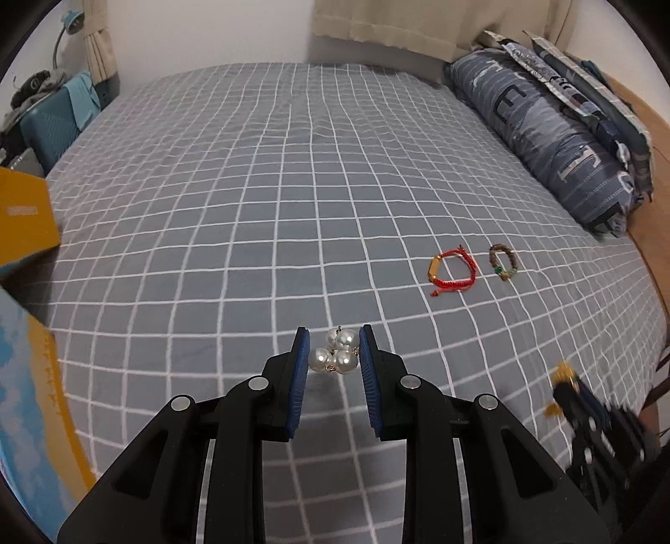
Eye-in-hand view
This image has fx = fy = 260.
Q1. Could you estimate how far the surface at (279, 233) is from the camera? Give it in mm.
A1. It's roughly 288 millimeters from the lens.

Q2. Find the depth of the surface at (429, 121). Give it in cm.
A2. It's 62.4 centimeters away.

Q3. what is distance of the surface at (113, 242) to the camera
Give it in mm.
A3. Around 251 millimeters.

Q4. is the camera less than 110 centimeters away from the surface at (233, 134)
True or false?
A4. True.

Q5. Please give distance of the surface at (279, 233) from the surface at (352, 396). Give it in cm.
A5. About 19.2 centimeters apart.

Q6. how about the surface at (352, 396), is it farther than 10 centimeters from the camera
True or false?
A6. True.

